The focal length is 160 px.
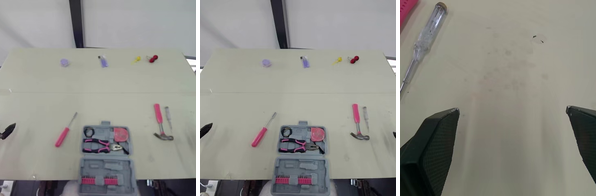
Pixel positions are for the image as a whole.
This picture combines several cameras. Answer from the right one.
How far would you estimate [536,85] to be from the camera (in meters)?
0.17

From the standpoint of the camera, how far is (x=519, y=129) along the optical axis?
5.92 inches

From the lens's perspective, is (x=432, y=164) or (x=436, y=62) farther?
(x=436, y=62)

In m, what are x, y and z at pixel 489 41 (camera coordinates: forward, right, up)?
(0.190, -0.010, 0.066)

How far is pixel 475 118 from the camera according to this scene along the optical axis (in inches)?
5.97

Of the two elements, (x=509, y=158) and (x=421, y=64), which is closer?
(x=509, y=158)

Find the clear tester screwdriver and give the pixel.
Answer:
(419, 47)

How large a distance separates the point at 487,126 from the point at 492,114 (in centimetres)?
1.2

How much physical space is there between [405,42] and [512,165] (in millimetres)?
175

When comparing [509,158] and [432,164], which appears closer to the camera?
[432,164]

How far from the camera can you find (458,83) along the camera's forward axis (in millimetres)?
165

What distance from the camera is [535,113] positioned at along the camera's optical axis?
15.8 cm

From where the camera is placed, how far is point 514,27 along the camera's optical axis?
202mm

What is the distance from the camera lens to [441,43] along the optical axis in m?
0.18

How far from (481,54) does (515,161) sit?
0.12 metres

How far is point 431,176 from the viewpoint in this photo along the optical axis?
0.06m

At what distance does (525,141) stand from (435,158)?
96 mm

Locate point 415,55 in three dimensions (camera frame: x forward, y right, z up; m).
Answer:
(0.173, -0.089, 0.046)
